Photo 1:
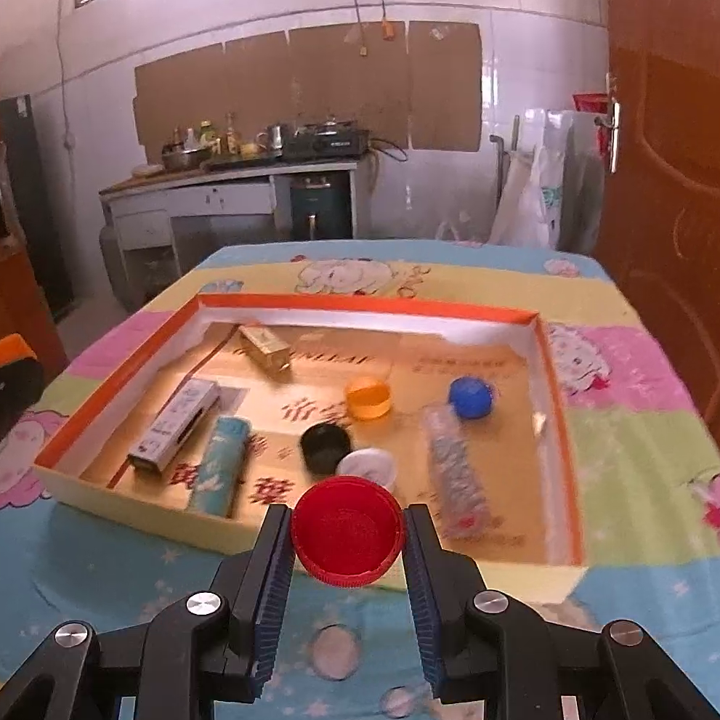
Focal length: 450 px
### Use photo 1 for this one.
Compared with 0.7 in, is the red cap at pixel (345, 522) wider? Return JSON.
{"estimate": true}

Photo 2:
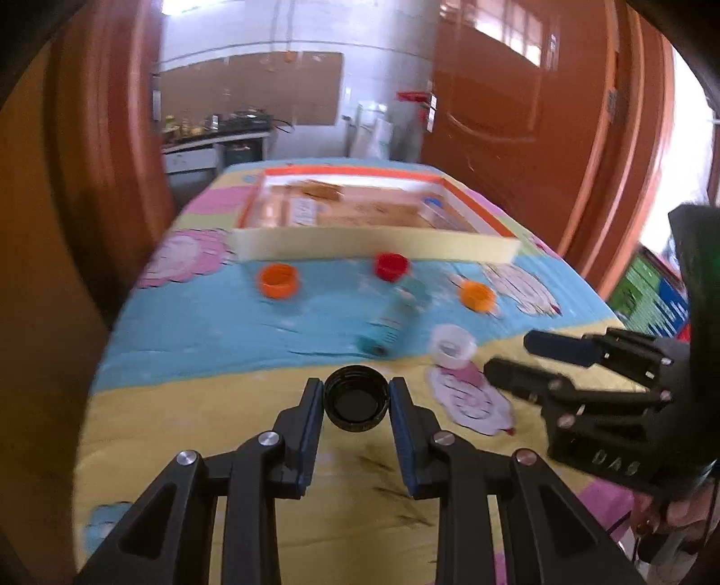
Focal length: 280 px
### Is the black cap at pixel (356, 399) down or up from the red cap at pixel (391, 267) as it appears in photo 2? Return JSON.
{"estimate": "down"}

